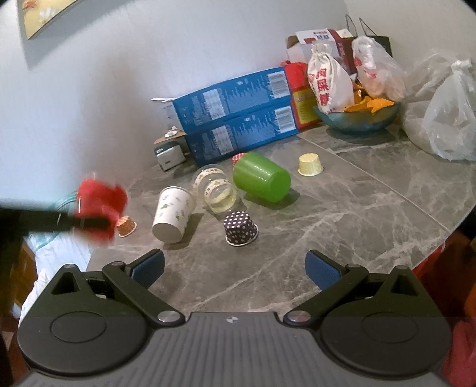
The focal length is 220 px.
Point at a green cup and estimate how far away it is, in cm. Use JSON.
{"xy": [256, 175], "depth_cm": 35.0}
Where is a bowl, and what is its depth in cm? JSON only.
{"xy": [351, 123], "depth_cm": 43.5}
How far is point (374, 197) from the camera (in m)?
0.290
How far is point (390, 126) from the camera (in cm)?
46.4
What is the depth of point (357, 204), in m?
0.292
